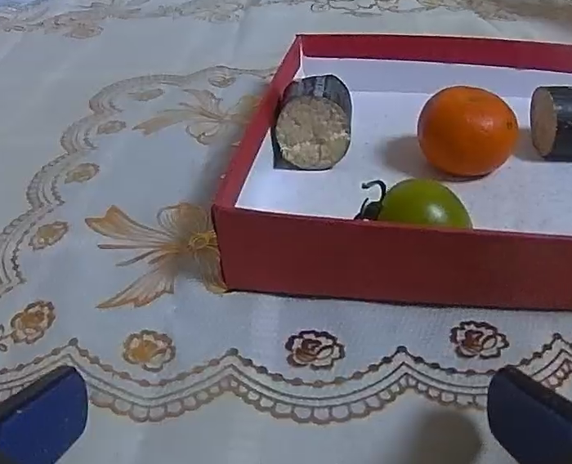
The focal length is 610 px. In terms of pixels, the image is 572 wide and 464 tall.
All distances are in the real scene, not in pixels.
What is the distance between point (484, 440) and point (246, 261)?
0.095 meters

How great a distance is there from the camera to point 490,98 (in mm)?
254

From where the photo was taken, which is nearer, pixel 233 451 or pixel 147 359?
pixel 233 451

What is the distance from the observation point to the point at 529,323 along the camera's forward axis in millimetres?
189

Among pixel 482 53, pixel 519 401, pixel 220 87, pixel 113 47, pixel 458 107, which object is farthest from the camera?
pixel 113 47

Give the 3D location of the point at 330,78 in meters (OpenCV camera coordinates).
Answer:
(0.021, -0.072, 0.278)

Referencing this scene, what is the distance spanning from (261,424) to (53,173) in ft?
0.612

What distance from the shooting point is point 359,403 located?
169mm

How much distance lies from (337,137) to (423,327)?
10.6 cm

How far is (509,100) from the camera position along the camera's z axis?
329mm

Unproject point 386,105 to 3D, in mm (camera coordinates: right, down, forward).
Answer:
(55, -69, 327)

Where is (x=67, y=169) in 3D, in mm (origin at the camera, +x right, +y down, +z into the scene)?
(-110, -31, 291)

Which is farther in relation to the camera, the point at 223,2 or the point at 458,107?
the point at 223,2

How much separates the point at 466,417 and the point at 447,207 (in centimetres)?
6.9

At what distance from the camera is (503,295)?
0.190 meters

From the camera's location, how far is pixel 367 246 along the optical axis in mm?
188

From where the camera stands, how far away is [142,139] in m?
0.312

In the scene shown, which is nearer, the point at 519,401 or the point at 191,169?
the point at 519,401

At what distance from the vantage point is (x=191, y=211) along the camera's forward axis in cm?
25.4

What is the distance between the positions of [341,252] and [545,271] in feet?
0.215

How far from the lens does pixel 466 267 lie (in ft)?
0.607

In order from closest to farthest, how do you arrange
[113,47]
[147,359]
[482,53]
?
1. [147,359]
2. [482,53]
3. [113,47]
